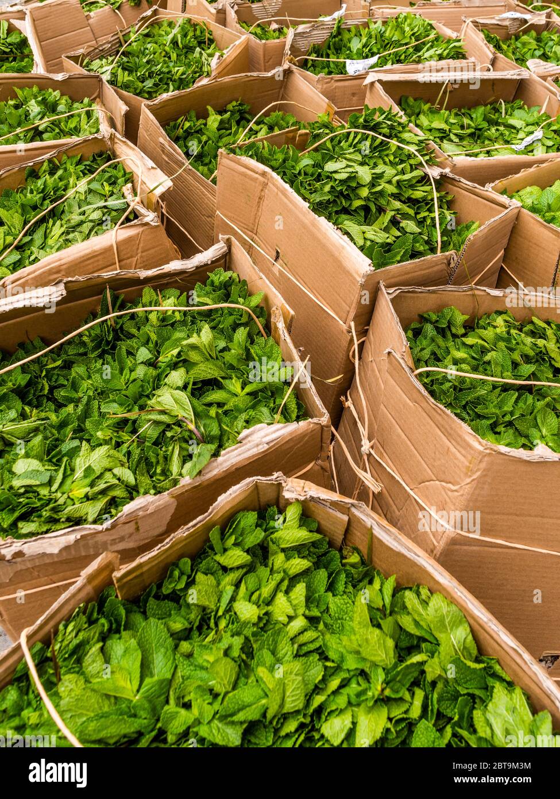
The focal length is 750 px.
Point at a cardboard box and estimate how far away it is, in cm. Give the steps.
Location: (340, 264)
Endpoints: (216, 231), (496, 274)
Span in the image = sqrt((496 - 216)^2 + (274 - 231)^2) = 283 px
Actual span ≈ 49.9 cm
Distance from the camera = focal length * actual span / span in the image = 750 * 49.9 / 283 = 132.2 cm
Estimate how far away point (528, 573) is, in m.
1.103
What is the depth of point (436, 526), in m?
1.061
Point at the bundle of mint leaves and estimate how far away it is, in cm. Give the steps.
Location: (370, 185)
Endpoints: (253, 142), (463, 243)
Span in the image = sqrt((463 - 253)^2 + (243 - 142)^2) = 233 px
Actual span ≈ 42.1 cm
Distance from the camera = focal length * actual span / span in the image = 750 * 42.1 / 233 = 135.5 cm
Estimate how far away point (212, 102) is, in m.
1.652
